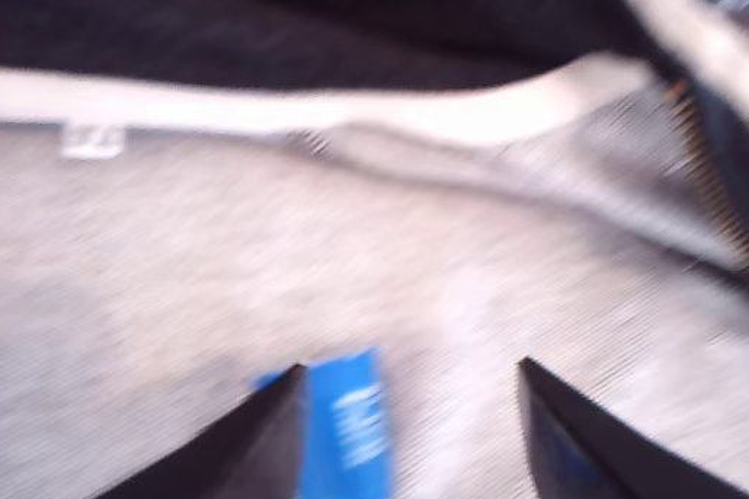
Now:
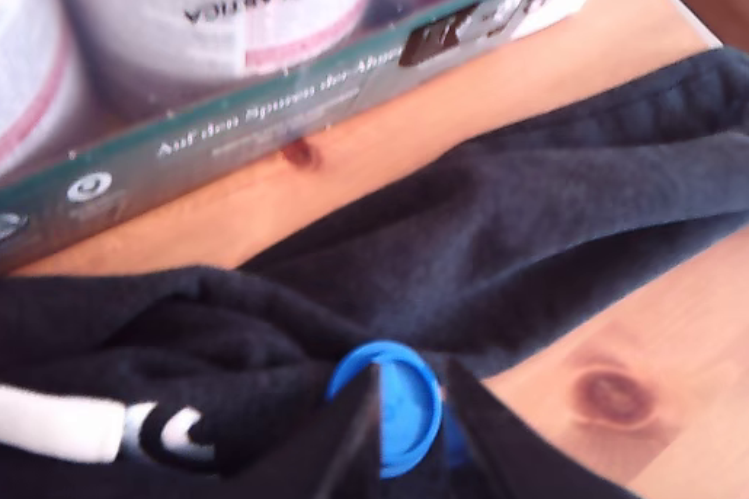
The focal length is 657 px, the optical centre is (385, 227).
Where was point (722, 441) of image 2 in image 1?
out of view
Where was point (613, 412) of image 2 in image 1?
out of view
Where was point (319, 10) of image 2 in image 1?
out of view
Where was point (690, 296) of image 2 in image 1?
out of view
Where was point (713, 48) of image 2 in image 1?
out of view
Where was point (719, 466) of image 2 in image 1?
out of view
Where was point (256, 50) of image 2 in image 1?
out of view
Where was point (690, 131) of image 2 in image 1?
out of view
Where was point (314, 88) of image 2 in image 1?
out of view
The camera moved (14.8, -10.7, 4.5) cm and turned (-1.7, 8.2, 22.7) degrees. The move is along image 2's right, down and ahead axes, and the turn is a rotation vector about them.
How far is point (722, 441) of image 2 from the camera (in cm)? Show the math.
Match in image 1: out of view, so can't triangulate
Estimated depth ~ 23.7 cm
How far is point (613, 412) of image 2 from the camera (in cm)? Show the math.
Match in image 1: out of view, so can't triangulate
Estimated depth ~ 23.1 cm
